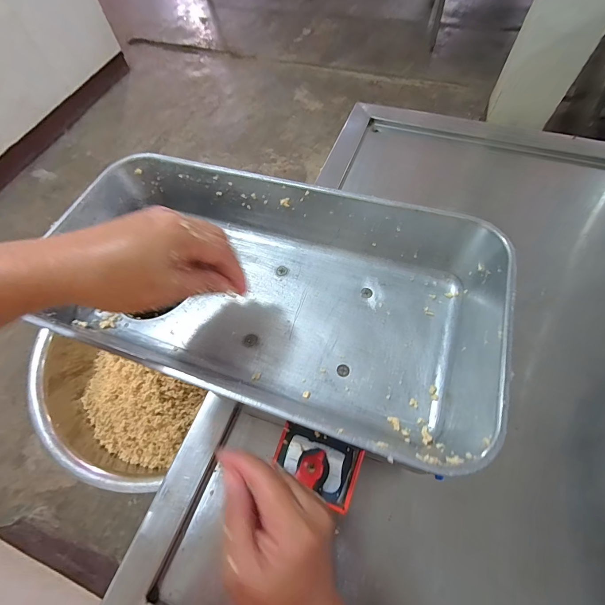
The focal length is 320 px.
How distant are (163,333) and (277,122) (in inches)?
94.37

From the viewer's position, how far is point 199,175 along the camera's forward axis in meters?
0.34

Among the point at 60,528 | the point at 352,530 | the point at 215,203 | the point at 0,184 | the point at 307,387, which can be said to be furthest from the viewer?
the point at 0,184

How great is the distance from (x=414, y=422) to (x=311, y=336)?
0.11 m

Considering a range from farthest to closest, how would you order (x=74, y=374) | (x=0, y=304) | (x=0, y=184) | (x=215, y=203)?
(x=0, y=184), (x=74, y=374), (x=215, y=203), (x=0, y=304)

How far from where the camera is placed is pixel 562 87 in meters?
1.64

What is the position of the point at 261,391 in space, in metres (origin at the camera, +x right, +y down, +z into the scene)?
(-0.035, 0.076, 0.275)

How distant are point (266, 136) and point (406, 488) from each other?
2.30 meters

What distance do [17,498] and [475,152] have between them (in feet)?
6.17

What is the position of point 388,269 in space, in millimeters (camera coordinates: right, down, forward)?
(87, -34, 325)

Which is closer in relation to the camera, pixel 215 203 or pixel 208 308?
pixel 208 308

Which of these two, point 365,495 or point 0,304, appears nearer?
point 0,304

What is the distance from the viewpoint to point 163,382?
62.1 centimetres

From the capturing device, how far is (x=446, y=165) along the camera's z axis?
811 mm

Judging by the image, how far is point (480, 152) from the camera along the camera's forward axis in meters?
0.79

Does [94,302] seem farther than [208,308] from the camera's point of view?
No

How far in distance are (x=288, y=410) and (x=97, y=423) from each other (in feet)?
2.32

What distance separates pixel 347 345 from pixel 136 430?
610 mm

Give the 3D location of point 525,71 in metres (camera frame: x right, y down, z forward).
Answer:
(1.150, -1.191, 1.662)

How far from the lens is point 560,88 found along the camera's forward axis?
5.411 feet

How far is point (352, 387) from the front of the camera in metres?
0.27

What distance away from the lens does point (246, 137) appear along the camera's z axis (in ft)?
7.32

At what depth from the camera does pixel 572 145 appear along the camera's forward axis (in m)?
0.73
